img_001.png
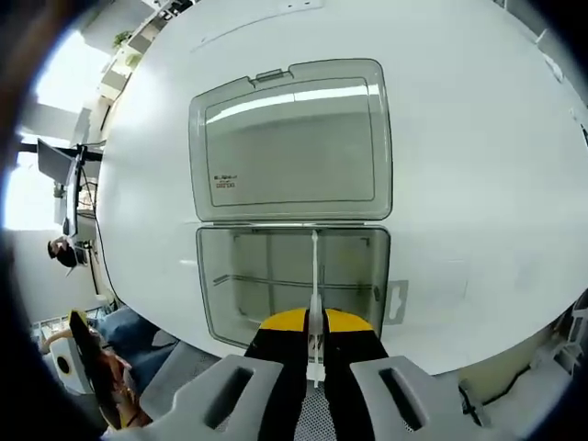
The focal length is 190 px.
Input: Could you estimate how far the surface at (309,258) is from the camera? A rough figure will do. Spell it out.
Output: eighteen centimetres
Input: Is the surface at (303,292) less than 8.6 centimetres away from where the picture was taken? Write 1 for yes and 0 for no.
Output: 0
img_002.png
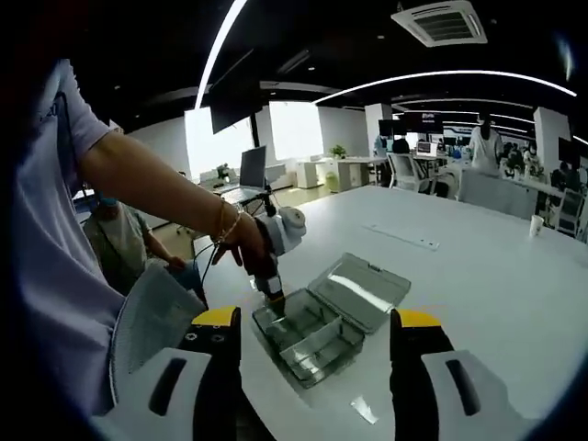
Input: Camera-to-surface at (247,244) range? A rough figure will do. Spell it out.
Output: twenty-nine centimetres
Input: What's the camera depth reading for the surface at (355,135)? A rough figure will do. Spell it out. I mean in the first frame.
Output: twelve centimetres
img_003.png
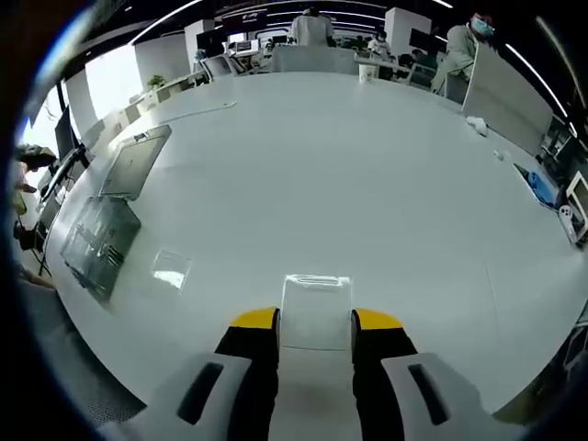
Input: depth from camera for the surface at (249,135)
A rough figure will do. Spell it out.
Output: twenty-nine centimetres
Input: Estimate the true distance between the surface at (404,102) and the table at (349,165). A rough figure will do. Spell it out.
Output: forty-eight centimetres
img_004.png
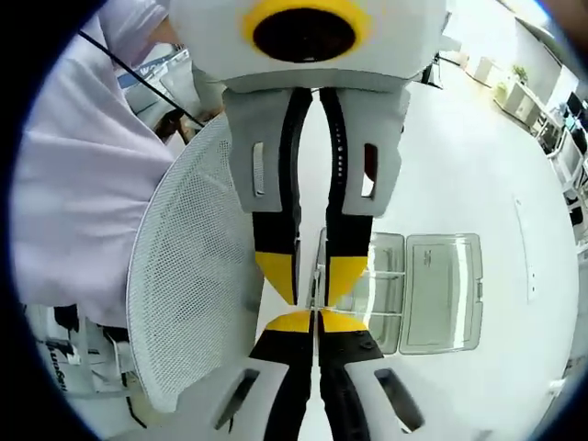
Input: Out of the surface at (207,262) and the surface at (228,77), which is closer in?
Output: the surface at (228,77)
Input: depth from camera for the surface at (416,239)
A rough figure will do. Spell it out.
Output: twenty-four centimetres
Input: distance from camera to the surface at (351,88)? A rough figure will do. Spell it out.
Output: seven centimetres
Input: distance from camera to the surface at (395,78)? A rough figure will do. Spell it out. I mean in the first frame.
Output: sixteen centimetres
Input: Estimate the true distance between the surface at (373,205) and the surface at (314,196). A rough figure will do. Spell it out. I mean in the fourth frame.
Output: twenty-five centimetres
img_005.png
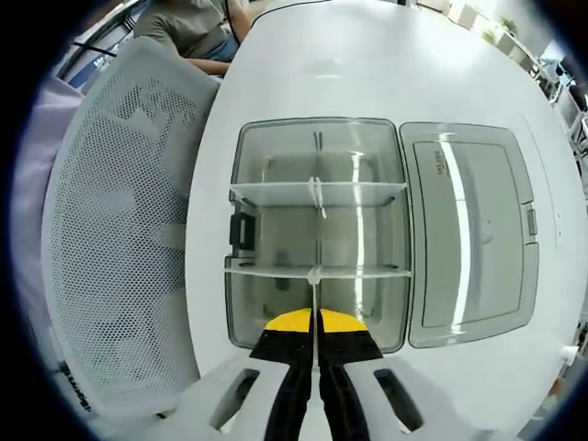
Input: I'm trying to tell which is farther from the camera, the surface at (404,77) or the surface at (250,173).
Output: the surface at (404,77)
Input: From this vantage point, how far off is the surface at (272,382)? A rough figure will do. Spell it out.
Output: five centimetres
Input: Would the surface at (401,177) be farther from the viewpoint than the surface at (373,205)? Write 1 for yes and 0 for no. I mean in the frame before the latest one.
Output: 1
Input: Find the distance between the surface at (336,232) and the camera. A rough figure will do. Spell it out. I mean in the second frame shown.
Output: seventy centimetres
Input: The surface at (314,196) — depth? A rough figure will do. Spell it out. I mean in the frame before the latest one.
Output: thirty-four centimetres
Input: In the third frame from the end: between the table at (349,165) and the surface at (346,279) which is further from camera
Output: the table at (349,165)
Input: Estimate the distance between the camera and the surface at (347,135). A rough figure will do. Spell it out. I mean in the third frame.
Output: twenty-nine centimetres
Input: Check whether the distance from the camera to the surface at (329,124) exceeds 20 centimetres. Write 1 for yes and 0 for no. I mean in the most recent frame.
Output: 0
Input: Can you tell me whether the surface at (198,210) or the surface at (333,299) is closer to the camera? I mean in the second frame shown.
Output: the surface at (198,210)
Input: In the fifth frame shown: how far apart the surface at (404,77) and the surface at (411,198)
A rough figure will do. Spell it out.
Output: nineteen centimetres
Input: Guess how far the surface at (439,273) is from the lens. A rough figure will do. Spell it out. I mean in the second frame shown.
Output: thirty-nine centimetres
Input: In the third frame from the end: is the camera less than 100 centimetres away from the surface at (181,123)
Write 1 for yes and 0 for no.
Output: 1
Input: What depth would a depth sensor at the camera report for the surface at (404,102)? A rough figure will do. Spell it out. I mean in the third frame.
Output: forty-eight centimetres
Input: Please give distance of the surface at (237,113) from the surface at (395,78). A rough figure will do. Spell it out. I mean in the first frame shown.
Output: seventeen centimetres
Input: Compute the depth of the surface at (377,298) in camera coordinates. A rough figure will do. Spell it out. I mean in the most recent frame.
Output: fourteen centimetres
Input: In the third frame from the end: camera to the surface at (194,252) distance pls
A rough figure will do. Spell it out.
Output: sixteen centimetres
